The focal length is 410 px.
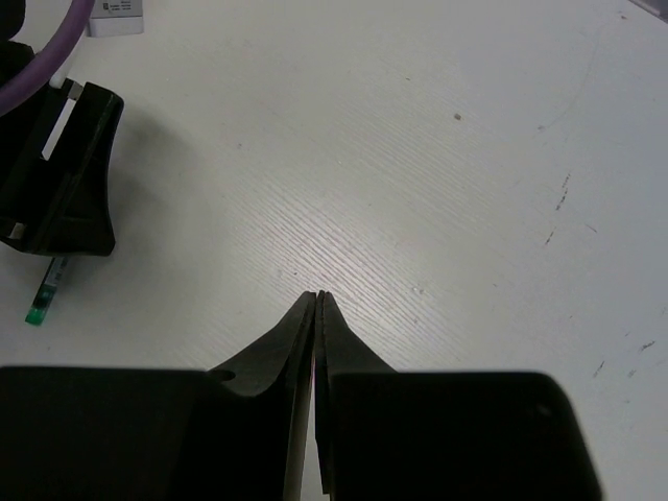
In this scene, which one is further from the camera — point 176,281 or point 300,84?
point 300,84

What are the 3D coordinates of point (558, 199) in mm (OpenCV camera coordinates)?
(186, -47, 337)

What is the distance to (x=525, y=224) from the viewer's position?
12.98 inches

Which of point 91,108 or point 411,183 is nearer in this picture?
point 91,108

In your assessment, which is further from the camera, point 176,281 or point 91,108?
point 176,281

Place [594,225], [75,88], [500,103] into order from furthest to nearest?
[500,103] > [594,225] > [75,88]

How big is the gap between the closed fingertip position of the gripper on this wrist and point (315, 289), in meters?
0.160

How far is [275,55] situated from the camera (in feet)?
1.185

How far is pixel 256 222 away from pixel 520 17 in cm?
31.8

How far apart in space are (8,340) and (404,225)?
0.303 metres

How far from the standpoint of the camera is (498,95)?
360mm

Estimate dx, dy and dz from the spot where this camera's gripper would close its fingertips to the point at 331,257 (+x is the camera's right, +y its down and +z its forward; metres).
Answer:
(0.004, -0.016, 0.166)

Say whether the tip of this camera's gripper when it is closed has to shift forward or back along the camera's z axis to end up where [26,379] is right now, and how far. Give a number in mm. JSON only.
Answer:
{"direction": "back", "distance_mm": 115}

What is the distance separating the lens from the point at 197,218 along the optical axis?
31.9cm

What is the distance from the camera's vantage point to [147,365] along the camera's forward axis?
290 mm

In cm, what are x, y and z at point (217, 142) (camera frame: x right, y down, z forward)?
(-9.6, -9.4, 33.7)

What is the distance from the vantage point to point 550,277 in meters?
0.319

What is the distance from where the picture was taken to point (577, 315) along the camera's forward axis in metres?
0.312

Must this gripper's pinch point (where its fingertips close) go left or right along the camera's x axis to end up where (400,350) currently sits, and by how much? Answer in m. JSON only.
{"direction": "right", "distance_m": 0.055}

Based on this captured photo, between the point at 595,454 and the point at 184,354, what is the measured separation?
0.990 ft

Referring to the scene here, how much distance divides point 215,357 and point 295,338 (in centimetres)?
21.3

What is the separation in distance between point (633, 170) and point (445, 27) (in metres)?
0.209

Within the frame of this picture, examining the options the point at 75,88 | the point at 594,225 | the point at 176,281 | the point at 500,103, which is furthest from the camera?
the point at 500,103

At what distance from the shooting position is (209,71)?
35.4cm

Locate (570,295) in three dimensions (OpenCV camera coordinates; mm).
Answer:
(184, 31, 316)

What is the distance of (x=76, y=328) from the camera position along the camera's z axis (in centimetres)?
29.4

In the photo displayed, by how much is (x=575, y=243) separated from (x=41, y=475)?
0.369 metres
